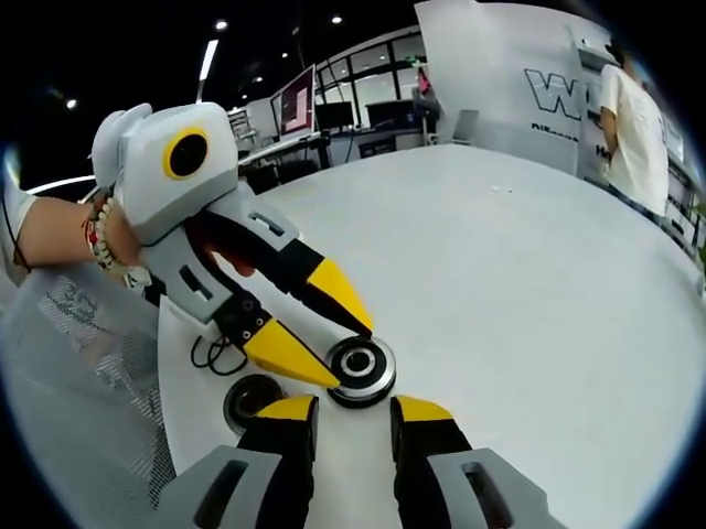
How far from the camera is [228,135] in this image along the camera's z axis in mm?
97

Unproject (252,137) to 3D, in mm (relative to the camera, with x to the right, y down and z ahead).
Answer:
(-1958, -2783, 3466)

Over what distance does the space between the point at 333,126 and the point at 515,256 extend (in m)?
2.72

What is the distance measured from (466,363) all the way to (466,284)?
0.255ft

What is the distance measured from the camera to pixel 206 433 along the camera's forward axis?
0.11 m

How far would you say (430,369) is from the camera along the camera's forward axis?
0.14 meters

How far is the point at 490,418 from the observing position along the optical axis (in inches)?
3.98

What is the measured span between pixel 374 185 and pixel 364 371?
0.39 meters

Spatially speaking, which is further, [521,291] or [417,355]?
[521,291]

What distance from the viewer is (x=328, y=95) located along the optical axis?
3.25 metres

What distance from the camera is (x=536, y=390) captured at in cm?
10.3

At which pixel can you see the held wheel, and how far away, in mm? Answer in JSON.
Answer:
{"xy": [362, 370], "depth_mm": 121}

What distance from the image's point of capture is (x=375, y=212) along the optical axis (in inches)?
12.77

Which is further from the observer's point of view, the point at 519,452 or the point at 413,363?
the point at 413,363

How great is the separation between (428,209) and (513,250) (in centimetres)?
13.8

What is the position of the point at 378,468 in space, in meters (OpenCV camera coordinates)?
(0.012, 0.097, 0.093)

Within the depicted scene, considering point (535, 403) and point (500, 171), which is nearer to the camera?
point (535, 403)

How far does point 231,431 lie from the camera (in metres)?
0.11
